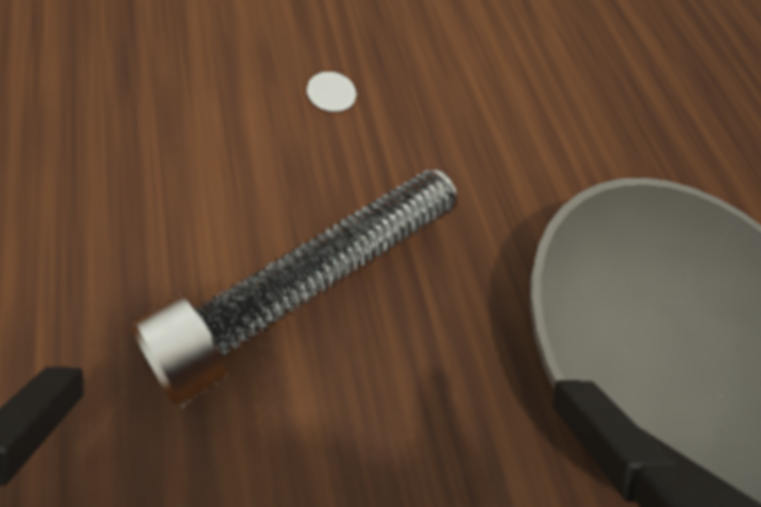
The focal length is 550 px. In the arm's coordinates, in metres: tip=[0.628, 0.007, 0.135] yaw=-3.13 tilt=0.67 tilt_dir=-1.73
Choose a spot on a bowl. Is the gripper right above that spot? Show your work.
Bowl: at (705, 340)
Going straight down, the gripper lands at: (287, 426)
Error right in the image ≈ 0.165 m
Error up in the image ≈ 0.038 m
Image right, in the arm's axes = (cos(yaw), sin(yaw)) = (cos(-3.13), sin(-3.13)) = (-1.000, -0.012)
Image up, in the arm's axes = (-sin(yaw), cos(yaw)) = (0.012, -1.000)
Move = error right * image right + error up * image up = 0.165 * (-1.000, -0.012) + 0.038 * (0.012, -1.000) = (-0.165, -0.040) m
Target = tip + move = (0.628, 0.007) + (-0.165, -0.040) = (0.463, -0.033) m
Length of the move = sqrt((-0.165)^2 + (-0.040)^2) = 0.170 m
Lined up (within 0.02 m)? 0.170 >= 0.02, so no
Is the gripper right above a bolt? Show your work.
Bolt: at (283, 287)
Going straight down, the gripper lands at: (287, 426)
Error right in the image ≈ -0.006 m
Error up in the image ≈ 0.040 m
Image right, in the arm's axes = (cos(yaw), sin(yaw)) = (cos(-3.13), sin(-3.13)) = (-1.000, -0.012)
Image up, in the arm's axes = (-sin(yaw), cos(yaw)) = (0.012, -1.000)
Move = error right * image right + error up * image up = -0.006 * (-1.000, -0.012) + 0.040 * (0.012, -1.000) = (0.006, -0.040) m
Target = tip + move = (0.628, 0.007) + (0.006, -0.040) = (0.634, -0.033) m
Length of the move = sqrt(0.006^2 + (-0.040)^2) = 0.040 m
Lined up (within 0.02 m)? 0.040 >= 0.02, so no
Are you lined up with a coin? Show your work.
Coin: at (331, 92)
Going straight down, the gripper lands at: (287, 426)
Error right in the image ≈ 0.012 m
Error up in the image ≈ 0.143 m
Image right, in the arm's axes = (cos(yaw), sin(yaw)) = (cos(-3.13), sin(-3.13)) = (-1.000, -0.012)
Image up, in the arm's axes = (-sin(yaw), cos(yaw)) = (0.012, -1.000)
Move = error right * image right + error up * image up = 0.012 * (-1.000, -0.012) + 0.143 * (0.012, -1.000) = (-0.010, -0.143) m
Target = tip + move = (0.628, 0.007) + (-0.010, -0.143) = (0.618, -0.136) m
Length of the move = sqrt((-0.010)^2 + (-0.143)^2) = 0.143 m
Lined up (within 0.02 m)? 0.143 >= 0.02, so no
